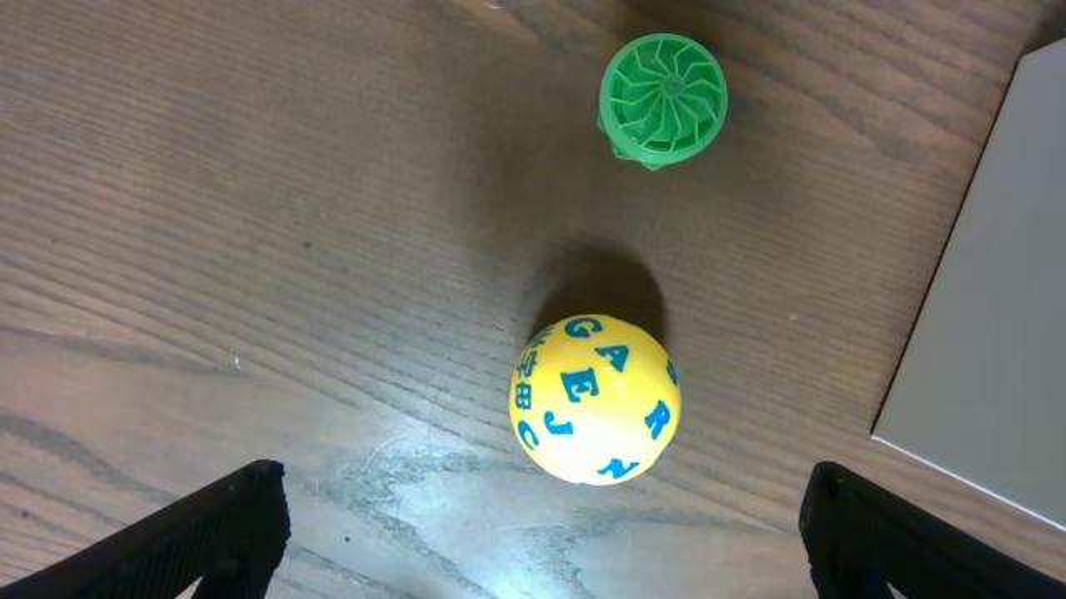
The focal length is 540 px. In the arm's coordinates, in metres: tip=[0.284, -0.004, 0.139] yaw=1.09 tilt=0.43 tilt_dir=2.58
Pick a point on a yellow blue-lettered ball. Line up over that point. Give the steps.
Yellow blue-lettered ball: pixel (593, 381)
Spot straight below the gripper: (523, 387)
Gap right in the picture ≈ 0.024 m
Gap up in the picture ≈ 0.004 m
Picture right, in the arm's axes = (cos(yaw), sin(yaw)) = (cos(1.09), sin(1.09)) = (0.462, 0.887)
Picture up, in the arm's axes = (-sin(yaw), cos(yaw)) = (-0.887, 0.462)
Move = gap right × picture right + gap up × picture up = 0.024 × (0.462, 0.887) + 0.004 × (-0.887, 0.462) = (0.008, 0.023) m
Target = tip + move = (0.284, -0.004) + (0.008, 0.023) = (0.292, 0.019) m
Length of the move = √(0.008² + 0.023²) = 0.024 m
Lined up already (within 0.02 m)? 0.024 ≥ 0.02, so no
